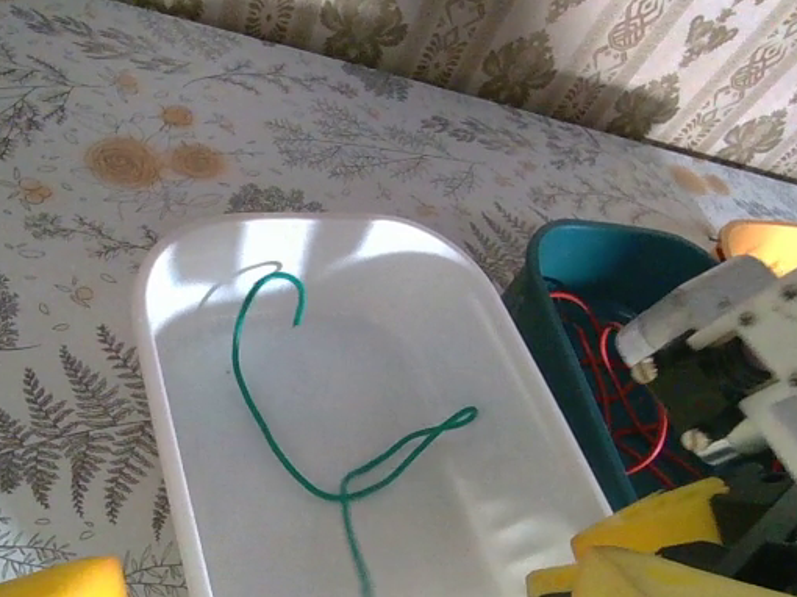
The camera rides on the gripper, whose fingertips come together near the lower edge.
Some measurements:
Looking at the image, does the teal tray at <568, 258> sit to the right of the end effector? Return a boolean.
true
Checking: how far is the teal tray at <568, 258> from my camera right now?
35 cm
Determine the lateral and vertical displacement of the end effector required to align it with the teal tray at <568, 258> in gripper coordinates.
right: 13 cm, down: 3 cm
